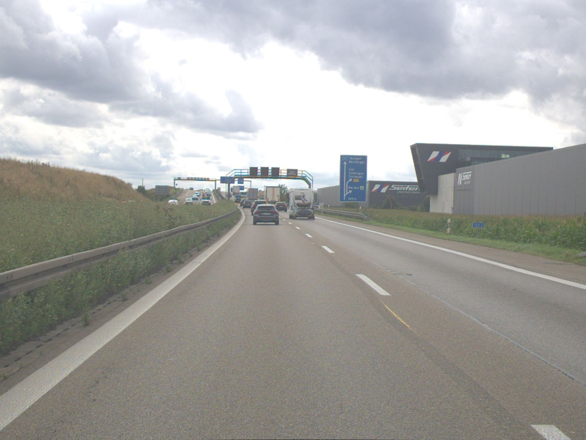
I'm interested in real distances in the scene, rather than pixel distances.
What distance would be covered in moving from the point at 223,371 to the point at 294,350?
1777 millimetres

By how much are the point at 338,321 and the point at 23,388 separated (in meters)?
6.52

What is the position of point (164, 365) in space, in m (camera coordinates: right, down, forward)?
(-1.19, 1.34, 11.63)

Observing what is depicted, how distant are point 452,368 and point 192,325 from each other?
470 centimetres

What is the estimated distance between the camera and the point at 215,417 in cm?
887

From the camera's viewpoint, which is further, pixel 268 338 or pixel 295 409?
pixel 268 338

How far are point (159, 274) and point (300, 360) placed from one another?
11701 millimetres

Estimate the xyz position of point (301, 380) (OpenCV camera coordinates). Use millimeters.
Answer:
(74, 1371, 10787)

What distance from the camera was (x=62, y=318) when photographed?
1476cm

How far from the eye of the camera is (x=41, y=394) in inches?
389

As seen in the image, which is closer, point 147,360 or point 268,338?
point 147,360

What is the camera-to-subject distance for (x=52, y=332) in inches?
560

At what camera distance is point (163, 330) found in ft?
48.6

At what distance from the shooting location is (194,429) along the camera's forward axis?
8.39m

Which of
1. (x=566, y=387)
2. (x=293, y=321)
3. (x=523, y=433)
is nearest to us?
(x=523, y=433)

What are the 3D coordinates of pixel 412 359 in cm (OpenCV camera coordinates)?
(117, 136, 1232)

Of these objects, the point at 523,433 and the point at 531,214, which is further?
the point at 531,214

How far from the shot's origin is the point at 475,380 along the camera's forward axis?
1089cm

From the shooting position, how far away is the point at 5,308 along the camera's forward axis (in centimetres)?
1232

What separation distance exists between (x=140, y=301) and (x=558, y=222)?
4587 centimetres

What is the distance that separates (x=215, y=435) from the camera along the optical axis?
812 centimetres

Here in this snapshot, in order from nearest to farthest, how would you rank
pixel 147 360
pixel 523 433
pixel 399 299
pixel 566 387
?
pixel 523 433, pixel 566 387, pixel 147 360, pixel 399 299

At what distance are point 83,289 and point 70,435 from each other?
8.21m
